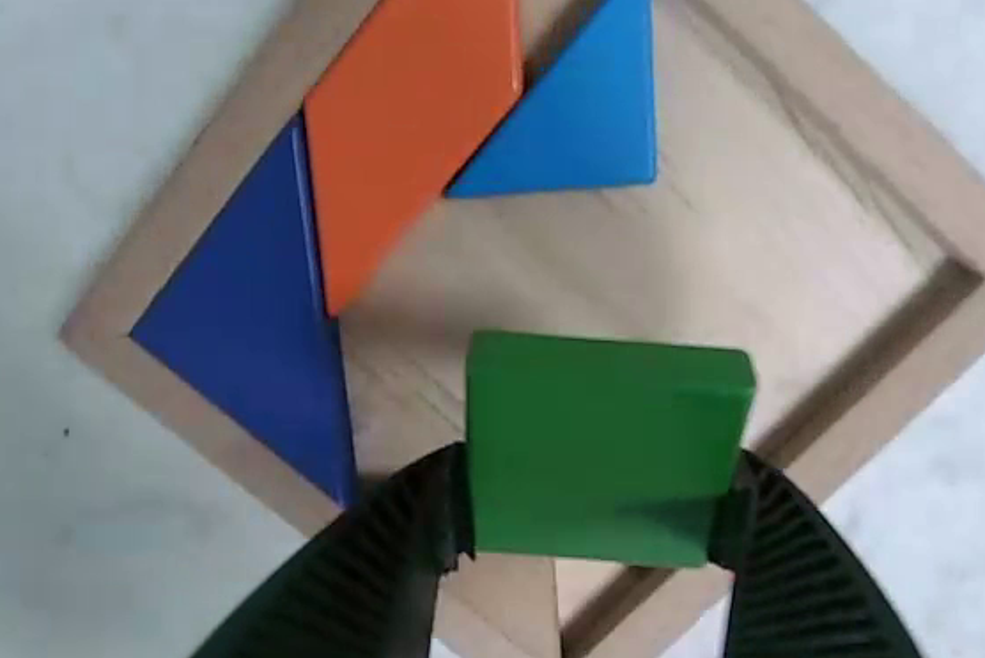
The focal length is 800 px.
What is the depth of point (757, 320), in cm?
14.1
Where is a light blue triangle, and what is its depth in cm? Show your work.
Location: (573, 107)
Edge pixels: (541, 70), (656, 160)
Size in the image = √((656 - 541)² + (160 - 70)²) = 146 px
Real size ≈ 2.3 cm
Depth = focal length · real size / size in the image = 800 · 2.3 / 146 = 12.6 cm
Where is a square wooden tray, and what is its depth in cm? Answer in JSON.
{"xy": [955, 275], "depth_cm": 13.8}
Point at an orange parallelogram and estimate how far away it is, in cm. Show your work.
Location: (415, 100)
Edge pixels: (338, 55), (470, 157)
Size in the image = √((470 - 338)² + (157 - 55)²) = 167 px
Real size ≈ 2.5 cm
Depth = focal length · real size / size in the image = 800 · 2.5 / 167 = 12.0 cm
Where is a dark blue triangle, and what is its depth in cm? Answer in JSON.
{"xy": [247, 320], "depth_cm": 13.7}
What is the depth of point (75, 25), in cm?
12.7
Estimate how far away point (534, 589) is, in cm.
15.3
